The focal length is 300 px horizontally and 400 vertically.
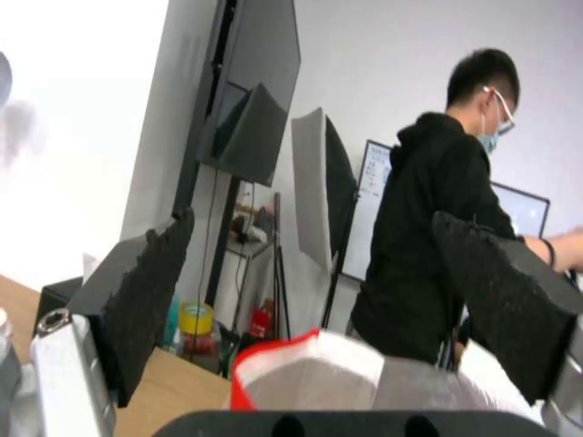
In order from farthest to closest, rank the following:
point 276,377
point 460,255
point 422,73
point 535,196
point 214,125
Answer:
point 422,73 > point 535,196 > point 214,125 > point 276,377 > point 460,255

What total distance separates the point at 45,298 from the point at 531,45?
11.598 ft

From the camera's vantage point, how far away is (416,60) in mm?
2764

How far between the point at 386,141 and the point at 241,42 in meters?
2.24

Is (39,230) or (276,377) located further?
(39,230)

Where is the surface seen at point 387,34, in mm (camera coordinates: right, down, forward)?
(913, -1319, 2812)

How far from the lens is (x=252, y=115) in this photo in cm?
104.3

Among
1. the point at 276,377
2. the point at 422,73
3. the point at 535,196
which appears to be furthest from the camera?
the point at 422,73

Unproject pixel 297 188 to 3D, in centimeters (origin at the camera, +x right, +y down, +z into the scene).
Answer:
(3.5, -14.3, 189.4)

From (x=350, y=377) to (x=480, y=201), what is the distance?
0.58 meters

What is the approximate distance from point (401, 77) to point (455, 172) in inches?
89.60

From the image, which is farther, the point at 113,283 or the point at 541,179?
the point at 541,179

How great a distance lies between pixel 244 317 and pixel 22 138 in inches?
65.74

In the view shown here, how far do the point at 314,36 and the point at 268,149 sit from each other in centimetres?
192.4

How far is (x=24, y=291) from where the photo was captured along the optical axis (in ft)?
2.64

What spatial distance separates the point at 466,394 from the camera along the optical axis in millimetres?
342

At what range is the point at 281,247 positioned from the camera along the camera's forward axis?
299.0 cm

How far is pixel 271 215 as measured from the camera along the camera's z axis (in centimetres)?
261.7

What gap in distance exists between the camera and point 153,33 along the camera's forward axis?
0.80 meters

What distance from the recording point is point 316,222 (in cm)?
167.5

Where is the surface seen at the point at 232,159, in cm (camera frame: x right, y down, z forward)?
(-18.6, -13.9, 92.6)

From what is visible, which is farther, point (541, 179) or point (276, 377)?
point (541, 179)

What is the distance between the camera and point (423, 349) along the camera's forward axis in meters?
0.85
